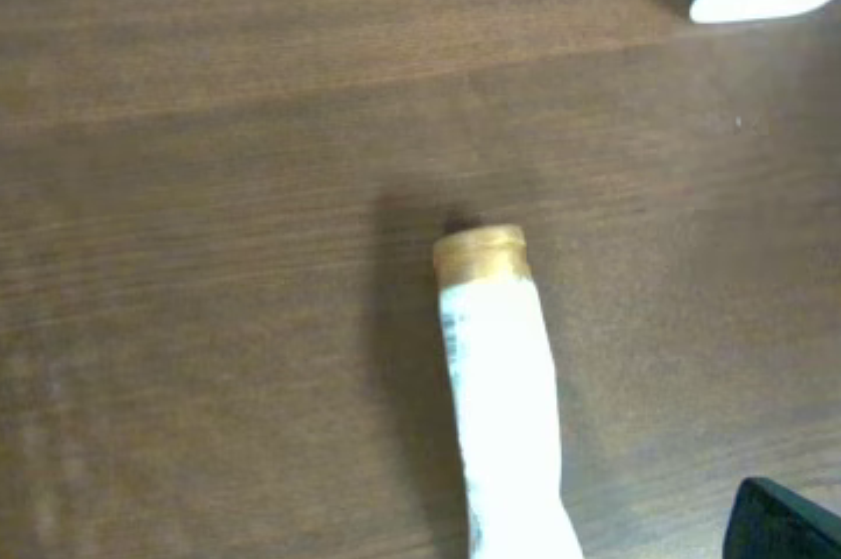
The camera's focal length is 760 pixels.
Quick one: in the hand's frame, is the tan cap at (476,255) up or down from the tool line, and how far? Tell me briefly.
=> Move the gripper 95 mm down.
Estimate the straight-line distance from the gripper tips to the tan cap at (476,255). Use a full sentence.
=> The Euclidean distance from the gripper fingertips to the tan cap at (476,255) is 295 mm.
